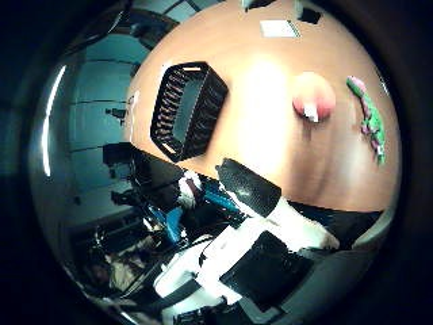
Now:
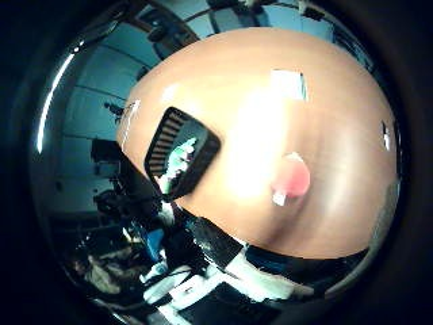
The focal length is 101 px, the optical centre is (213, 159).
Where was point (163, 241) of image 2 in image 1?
[182, 220]
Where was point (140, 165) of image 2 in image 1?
[149, 146]
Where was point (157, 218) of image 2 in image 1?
[177, 203]
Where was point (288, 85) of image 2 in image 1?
[280, 30]
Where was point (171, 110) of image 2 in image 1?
[170, 71]
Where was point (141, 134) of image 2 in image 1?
[145, 117]
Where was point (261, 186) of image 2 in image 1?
[285, 118]
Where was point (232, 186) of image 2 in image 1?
[250, 127]
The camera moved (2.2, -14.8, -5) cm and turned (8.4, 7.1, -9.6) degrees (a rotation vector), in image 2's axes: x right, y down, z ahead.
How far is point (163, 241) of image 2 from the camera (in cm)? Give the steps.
In image 1: (182, 220)
Lens distortion: too large to triangulate
Depth by eye ≈ 49.3 cm
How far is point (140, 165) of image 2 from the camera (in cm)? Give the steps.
In image 1: (149, 146)
Lens distortion: too large to triangulate
Depth by eye ≈ 80.4 cm
